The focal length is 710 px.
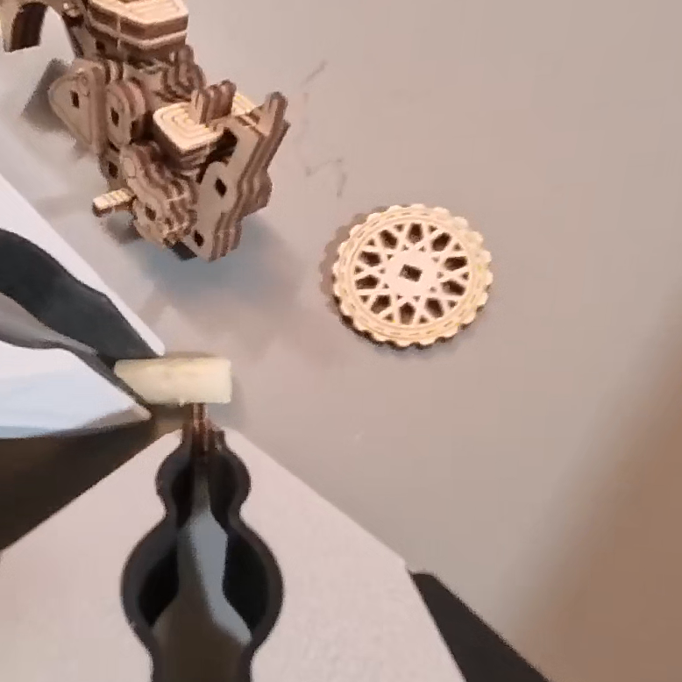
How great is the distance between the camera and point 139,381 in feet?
0.496

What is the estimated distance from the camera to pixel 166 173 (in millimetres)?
154

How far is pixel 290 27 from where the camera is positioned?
7.78 inches

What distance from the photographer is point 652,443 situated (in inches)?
6.12

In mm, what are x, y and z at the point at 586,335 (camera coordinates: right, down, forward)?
(49, 1, 165)

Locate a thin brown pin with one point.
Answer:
[197,418]

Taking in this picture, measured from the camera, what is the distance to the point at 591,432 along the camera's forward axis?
15.6 centimetres

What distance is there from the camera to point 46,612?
77 millimetres

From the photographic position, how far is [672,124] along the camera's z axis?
186 millimetres

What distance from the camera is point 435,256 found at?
0.555 ft
